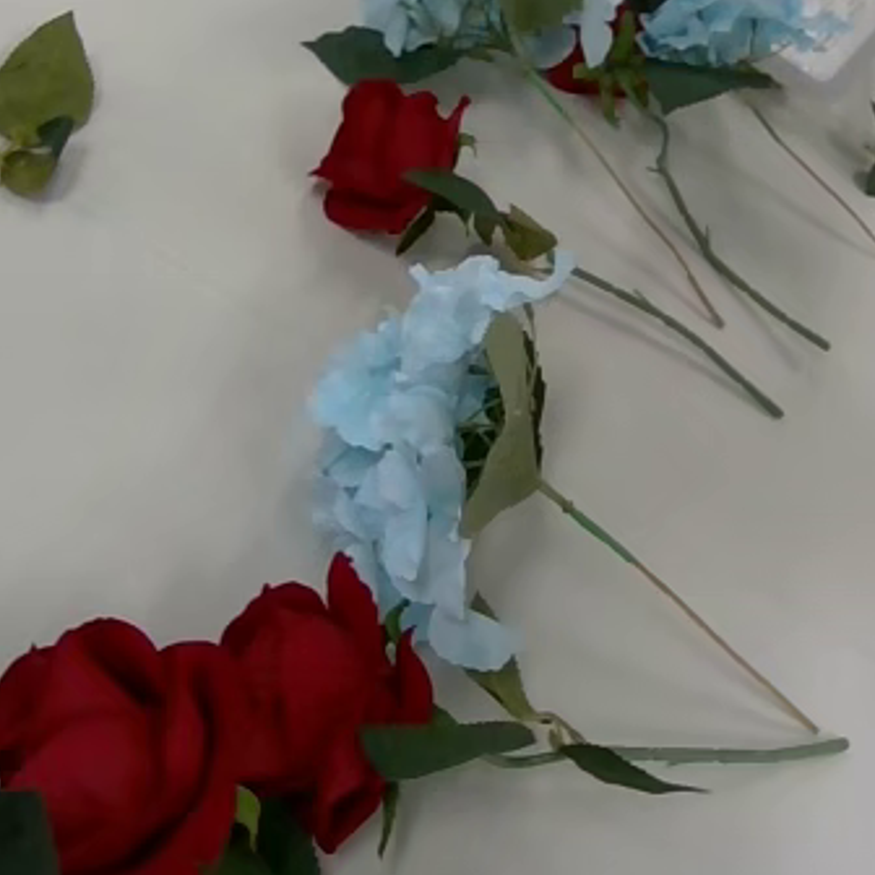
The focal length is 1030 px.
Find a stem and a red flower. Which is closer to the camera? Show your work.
Stem: at (566, 501), depth ≈ 47.0 cm
Red flower: at (311, 680), depth ≈ 33.0 cm
Compare the depths: 33.0 < 47.0
Closer to the camera: red flower
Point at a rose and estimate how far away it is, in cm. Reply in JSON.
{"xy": [136, 772], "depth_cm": 28.4}
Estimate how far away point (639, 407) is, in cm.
56.2
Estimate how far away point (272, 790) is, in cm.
32.9
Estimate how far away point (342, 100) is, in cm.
60.3
